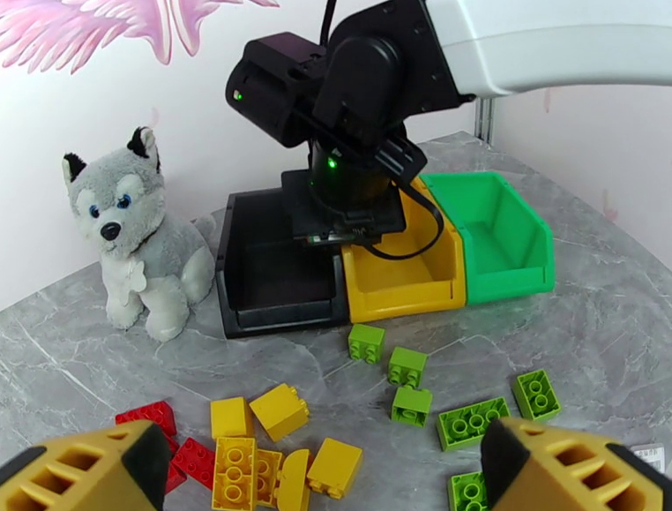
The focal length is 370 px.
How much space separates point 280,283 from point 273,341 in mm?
86

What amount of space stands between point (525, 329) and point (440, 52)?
327 millimetres

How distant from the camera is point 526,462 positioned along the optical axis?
2.61 inches

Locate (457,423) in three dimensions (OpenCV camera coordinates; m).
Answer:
(0.105, 0.142, 0.280)

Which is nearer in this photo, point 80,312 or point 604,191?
point 80,312

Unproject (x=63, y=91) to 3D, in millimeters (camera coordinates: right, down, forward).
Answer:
(-390, -239, 374)

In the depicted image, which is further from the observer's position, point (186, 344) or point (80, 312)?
point (80, 312)

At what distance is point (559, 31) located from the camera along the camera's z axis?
0.339 ft

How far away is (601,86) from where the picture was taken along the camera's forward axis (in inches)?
18.12

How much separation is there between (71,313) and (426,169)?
64.3cm

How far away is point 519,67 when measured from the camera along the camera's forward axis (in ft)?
0.40

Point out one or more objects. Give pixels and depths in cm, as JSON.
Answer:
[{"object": "green bin", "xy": [496, 224], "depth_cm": 47.7}]

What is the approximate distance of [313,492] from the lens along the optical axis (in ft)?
0.86

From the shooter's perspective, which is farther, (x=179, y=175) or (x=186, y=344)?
(x=179, y=175)

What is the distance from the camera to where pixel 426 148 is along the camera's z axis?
2.329 ft

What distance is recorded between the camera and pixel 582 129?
0.54m

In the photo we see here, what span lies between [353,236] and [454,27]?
0.20 metres

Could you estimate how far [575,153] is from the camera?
578mm
